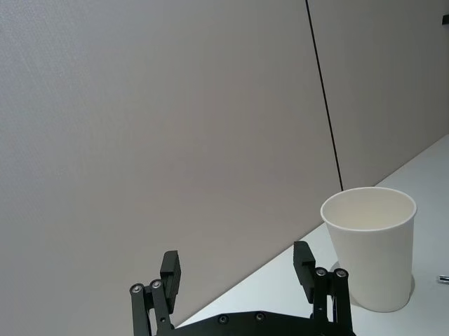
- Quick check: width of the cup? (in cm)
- 7.1 centimeters
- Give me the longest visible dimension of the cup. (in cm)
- 13.0 centimeters
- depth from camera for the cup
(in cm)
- 31.2 centimeters
